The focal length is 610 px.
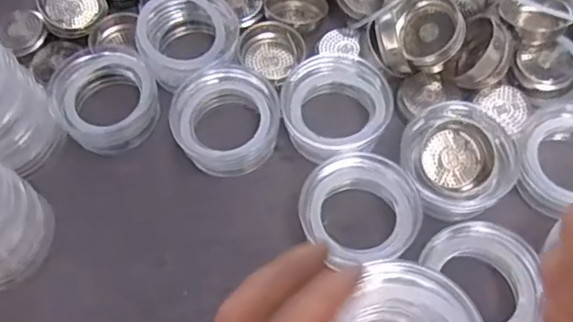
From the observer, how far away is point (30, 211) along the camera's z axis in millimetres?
358

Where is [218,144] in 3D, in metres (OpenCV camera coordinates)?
(-0.045, -0.011, 0.399)

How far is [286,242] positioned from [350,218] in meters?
0.043

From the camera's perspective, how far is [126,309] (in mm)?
358

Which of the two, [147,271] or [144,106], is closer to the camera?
[147,271]

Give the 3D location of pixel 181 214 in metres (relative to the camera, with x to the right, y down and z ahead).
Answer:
(-0.066, 0.034, 0.385)

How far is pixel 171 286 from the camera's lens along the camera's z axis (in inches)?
14.27

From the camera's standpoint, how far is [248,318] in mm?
221

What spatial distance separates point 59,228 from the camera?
1.258 ft

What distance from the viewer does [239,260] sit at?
0.371 metres

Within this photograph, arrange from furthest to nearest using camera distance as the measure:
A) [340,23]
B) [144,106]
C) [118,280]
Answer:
1. [340,23]
2. [144,106]
3. [118,280]

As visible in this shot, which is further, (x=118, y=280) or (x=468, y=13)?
(x=468, y=13)

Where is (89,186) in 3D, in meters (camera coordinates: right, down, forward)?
(-0.128, 0.017, 0.394)

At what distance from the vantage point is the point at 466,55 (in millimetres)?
412

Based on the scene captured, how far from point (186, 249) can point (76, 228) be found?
2.85 inches

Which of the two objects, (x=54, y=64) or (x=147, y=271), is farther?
(x=54, y=64)

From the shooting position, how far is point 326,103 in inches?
17.11

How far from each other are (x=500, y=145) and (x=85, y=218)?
0.262m

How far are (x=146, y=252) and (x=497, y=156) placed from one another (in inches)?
8.71

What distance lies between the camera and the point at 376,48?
1.311ft

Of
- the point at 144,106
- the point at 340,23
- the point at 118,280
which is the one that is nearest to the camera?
the point at 118,280

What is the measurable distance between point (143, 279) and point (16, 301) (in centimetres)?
7.9

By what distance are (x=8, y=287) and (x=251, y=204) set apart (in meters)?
0.157
